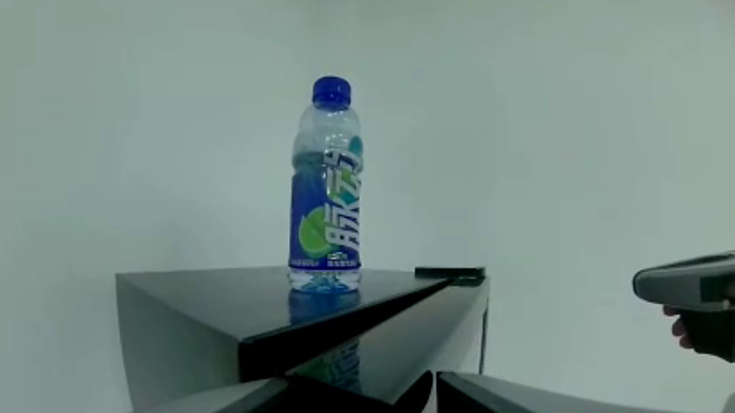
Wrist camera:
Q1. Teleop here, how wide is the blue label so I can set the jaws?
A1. 0.059 metres

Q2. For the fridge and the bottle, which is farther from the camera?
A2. The bottle

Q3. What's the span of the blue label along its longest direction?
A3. 0.104 metres

